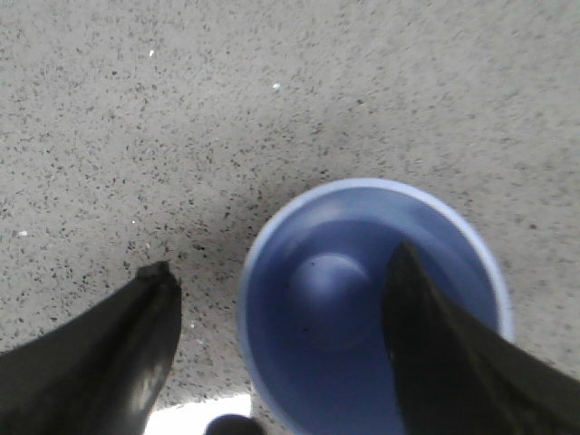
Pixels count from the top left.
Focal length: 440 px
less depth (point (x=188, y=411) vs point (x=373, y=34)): point (x=188, y=411)
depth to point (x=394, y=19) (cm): 27.0
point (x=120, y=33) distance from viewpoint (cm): 26.5
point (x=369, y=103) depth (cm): 25.7
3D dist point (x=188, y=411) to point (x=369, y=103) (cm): 18.9
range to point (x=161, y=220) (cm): 24.0
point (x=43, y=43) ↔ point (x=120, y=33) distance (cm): 4.5
